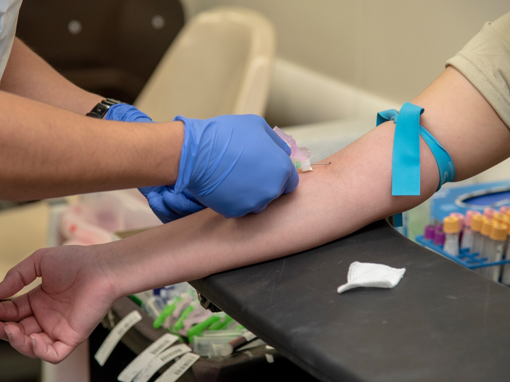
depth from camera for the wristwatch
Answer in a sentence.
It's 43.1 inches away.

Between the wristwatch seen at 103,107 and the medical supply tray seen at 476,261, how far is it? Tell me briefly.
About 20.8 inches.

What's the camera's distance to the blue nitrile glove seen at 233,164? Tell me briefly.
35.7 inches, roughly.

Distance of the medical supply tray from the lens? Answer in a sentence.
I'd say 46.8 inches.

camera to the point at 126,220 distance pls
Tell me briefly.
62.7 inches, roughly.

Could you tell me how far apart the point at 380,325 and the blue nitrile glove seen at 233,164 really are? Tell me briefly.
Best guess: 8.8 inches.

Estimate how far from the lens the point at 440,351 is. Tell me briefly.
Maybe 30.7 inches.

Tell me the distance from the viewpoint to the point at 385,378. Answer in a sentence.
It's roughly 29.7 inches from the lens.

